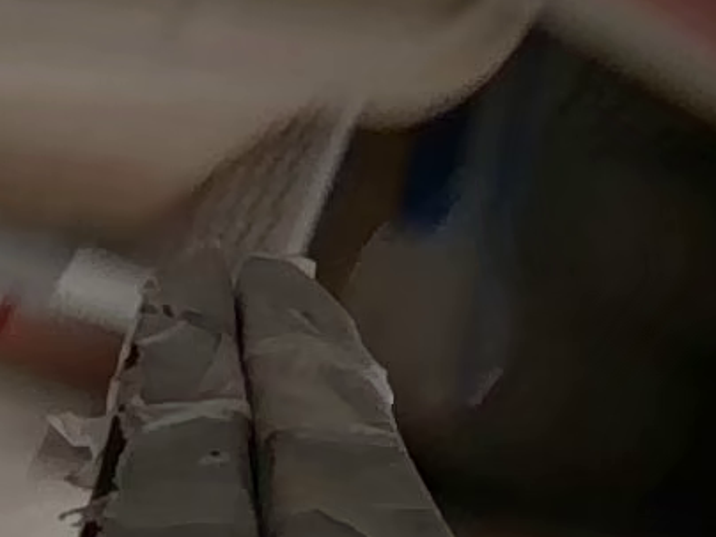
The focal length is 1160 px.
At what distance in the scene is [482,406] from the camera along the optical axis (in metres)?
0.49

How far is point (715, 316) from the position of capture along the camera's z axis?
57.7cm

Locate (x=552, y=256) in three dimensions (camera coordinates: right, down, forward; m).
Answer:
(0.080, -0.004, 0.517)

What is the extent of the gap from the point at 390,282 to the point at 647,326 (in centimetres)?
12.2

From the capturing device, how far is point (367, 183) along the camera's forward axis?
1.757 ft

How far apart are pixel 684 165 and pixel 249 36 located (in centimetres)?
31.9

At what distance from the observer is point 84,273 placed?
1.310 ft

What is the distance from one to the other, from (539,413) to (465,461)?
0.122 ft

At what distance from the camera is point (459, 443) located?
1.611ft

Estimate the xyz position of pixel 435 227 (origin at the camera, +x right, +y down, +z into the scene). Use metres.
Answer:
(0.030, -0.016, 0.504)

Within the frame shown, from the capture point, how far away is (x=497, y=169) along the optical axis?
49.8cm

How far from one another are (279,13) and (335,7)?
16mm

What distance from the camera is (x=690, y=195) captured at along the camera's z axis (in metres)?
0.57

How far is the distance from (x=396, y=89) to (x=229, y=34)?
0.175 feet

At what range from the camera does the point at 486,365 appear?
49.1 centimetres

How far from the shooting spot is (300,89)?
0.32 m

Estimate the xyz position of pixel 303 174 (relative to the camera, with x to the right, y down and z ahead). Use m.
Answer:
(-0.023, -0.037, 0.464)
